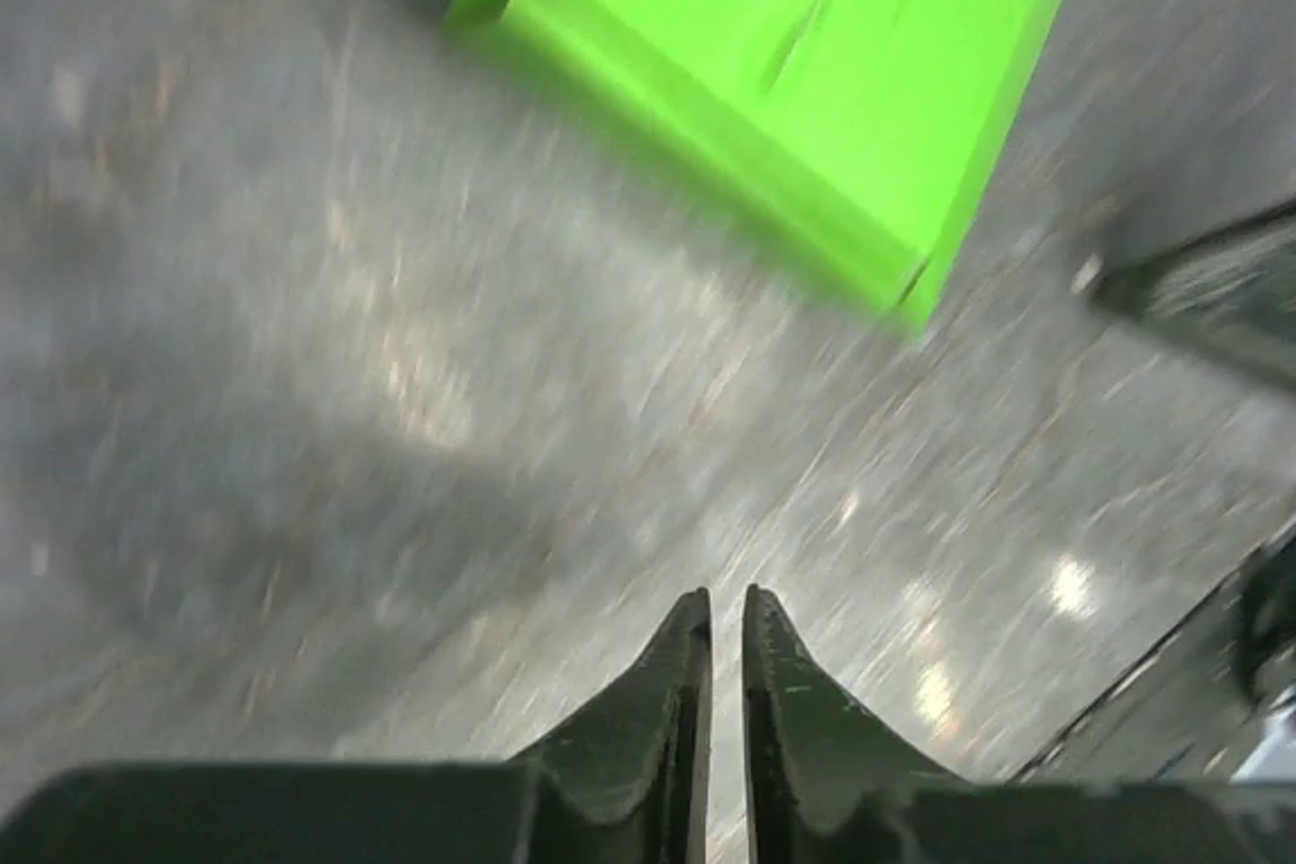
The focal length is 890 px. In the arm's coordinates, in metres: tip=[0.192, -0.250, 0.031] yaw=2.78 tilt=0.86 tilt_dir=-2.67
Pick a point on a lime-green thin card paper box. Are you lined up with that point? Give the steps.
Lime-green thin card paper box: pixel (837, 91)
Going straight down, the gripper lands at: (643, 575)
Error right in the picture ~ 0.021 m
Error up in the picture ~ 0.083 m
Picture right, in the arm's axes = (cos(yaw), sin(yaw)) = (cos(2.78), sin(2.78)) = (-0.935, 0.354)
Picture up, in the arm's axes = (-sin(yaw), cos(yaw)) = (-0.354, -0.935)
Move = error right * picture right + error up * picture up = 0.021 * (-0.935, 0.354) + 0.083 * (-0.354, -0.935) = (-0.049, -0.070) m
New position = tip + move = (0.192, -0.250) + (-0.049, -0.070) = (0.143, -0.320) m
Length of the move = sqrt((-0.049)**2 + (-0.070)**2) = 0.085 m
Lined up (within 0.02 m)? 0.085 >= 0.02, so no
